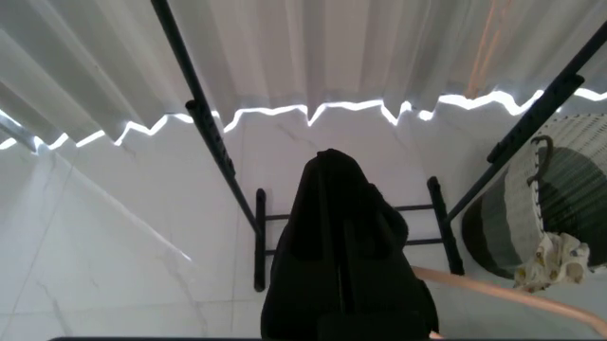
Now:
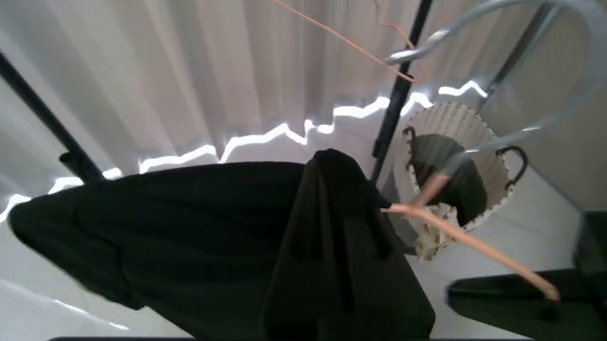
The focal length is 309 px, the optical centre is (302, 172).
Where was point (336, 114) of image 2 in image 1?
[440, 101]
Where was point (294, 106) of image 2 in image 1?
[397, 84]
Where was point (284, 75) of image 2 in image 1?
[396, 50]
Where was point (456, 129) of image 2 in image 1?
[600, 147]
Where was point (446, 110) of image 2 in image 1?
[593, 122]
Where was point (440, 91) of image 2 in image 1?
[576, 92]
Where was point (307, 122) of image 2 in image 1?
[405, 104]
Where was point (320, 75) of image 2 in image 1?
[436, 56]
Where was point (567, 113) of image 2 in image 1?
out of view
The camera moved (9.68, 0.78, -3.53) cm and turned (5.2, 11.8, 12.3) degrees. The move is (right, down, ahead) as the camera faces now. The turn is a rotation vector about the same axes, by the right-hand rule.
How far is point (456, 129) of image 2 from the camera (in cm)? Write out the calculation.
Match in image 1: (600, 147)
Lens distortion: small
Corrected for the turn = (600, 147) rotated by (-5.2, -11.8, -12.3) degrees = (487, 130)
Parallax in x = 487 − 456 = 31 px
Pixels from centre = 487 − 302 = 185 px
Depth = (focal length × move right − pixels from centre × move ahead) / parallax = (309 × 9.68 − 185 × (-3.53)) / 31 = (2991.12 − (-653.05)) / 31 = 3644.17 / 31 = 117.6 cm
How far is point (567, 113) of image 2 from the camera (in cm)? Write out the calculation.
Match in image 1: out of view, so can't triangulate
Depth ≈ 132.0 cm
